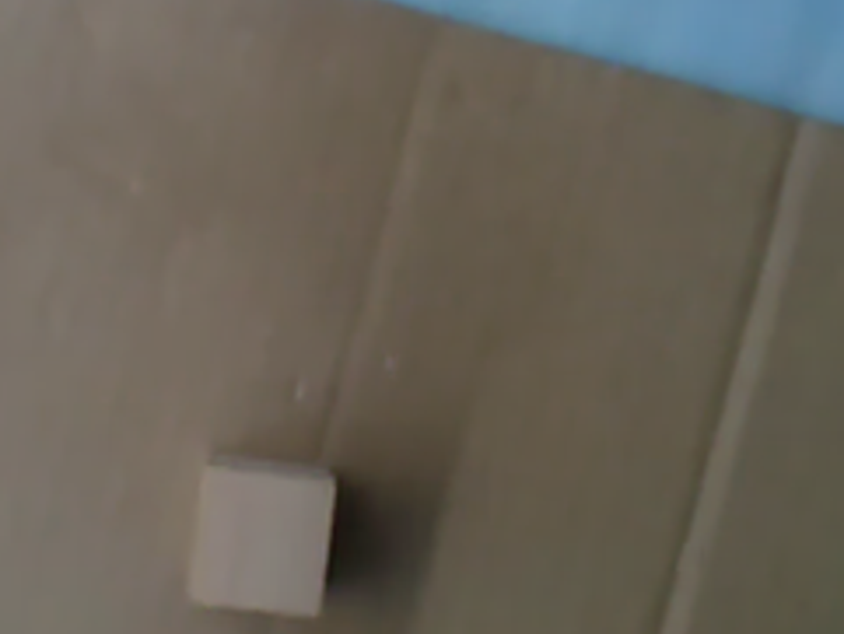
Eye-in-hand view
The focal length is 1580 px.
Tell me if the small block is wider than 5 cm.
Nope.
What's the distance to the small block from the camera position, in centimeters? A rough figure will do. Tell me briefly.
Measured from the camera, the small block is 35 cm away.
